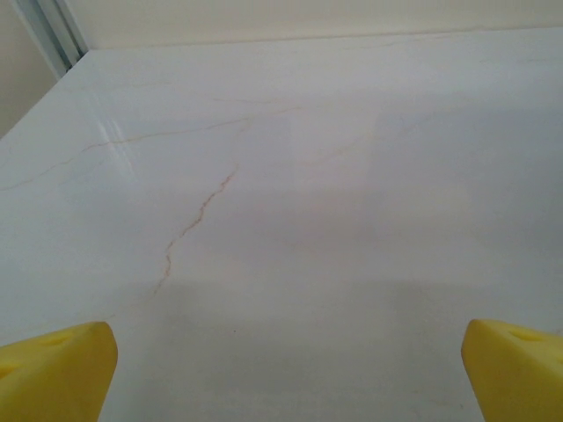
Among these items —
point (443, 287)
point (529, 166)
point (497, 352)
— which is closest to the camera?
point (497, 352)

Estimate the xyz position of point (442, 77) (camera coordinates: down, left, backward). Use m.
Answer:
(-0.117, -0.141, -0.304)

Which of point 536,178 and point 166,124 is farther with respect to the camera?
point 166,124

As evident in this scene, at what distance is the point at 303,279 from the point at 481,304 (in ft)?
0.279

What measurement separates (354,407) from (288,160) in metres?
0.157

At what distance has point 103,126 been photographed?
0.292 meters

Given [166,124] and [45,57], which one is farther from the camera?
[45,57]

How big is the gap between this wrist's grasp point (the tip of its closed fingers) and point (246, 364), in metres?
0.068

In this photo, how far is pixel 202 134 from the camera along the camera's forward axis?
10.73 inches

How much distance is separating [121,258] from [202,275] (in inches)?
2.00

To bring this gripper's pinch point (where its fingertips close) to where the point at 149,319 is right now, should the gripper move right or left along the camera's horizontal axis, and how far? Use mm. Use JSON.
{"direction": "left", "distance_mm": 67}

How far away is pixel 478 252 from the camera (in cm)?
18.0

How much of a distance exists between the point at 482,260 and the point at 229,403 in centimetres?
14.0

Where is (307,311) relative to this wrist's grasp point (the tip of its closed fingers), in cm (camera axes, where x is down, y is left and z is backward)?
(1.4, -1.1, -7.2)

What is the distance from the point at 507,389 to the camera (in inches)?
3.01

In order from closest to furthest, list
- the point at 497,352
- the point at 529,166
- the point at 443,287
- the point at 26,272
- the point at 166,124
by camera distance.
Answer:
1. the point at 497,352
2. the point at 443,287
3. the point at 26,272
4. the point at 529,166
5. the point at 166,124

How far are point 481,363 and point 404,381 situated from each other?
64 millimetres

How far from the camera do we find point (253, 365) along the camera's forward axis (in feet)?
0.493

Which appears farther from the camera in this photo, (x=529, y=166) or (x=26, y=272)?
(x=529, y=166)

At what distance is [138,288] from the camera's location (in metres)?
0.181

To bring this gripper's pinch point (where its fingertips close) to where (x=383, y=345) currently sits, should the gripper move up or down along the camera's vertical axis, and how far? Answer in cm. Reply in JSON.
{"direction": "down", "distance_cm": 2.5}

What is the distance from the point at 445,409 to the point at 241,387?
82 millimetres

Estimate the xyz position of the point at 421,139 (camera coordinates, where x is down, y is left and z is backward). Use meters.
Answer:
(-0.051, -0.100, -0.248)

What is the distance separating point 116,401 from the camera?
0.144 m

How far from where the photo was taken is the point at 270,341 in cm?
15.7

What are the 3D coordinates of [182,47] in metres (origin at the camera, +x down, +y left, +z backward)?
(-0.184, 0.113, -0.389)

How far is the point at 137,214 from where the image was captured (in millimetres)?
218
